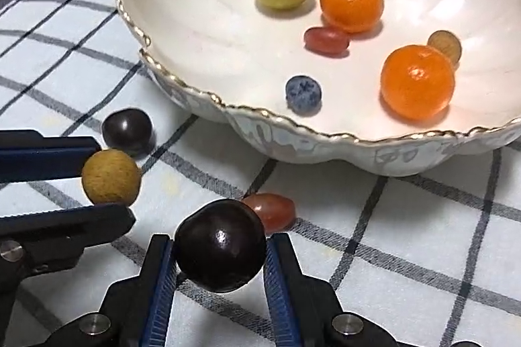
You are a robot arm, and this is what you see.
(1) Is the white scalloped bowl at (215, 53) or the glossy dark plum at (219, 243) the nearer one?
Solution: glossy dark plum
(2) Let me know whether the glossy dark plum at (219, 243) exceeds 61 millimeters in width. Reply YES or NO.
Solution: NO
